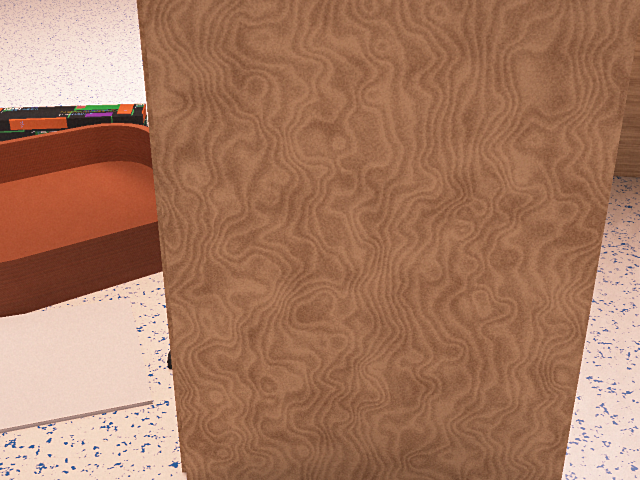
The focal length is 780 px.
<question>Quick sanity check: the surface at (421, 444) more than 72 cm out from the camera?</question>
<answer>Nope</answer>
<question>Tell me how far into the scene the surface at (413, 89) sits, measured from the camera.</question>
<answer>25.5 cm</answer>
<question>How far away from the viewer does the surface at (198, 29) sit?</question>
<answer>25.2 cm</answer>
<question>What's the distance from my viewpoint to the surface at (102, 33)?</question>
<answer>126.4 cm</answer>
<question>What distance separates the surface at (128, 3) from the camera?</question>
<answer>155.1 cm</answer>
